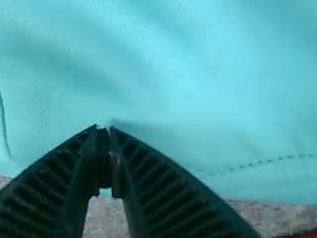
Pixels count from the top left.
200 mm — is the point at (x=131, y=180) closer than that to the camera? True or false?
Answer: True.
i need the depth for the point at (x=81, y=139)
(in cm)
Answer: 12 cm.
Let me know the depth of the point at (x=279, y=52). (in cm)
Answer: 13 cm.
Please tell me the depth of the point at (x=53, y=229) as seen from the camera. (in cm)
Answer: 9 cm.
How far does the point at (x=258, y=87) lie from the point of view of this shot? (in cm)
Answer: 13 cm.
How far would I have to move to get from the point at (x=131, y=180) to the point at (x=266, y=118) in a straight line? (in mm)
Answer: 53 mm.
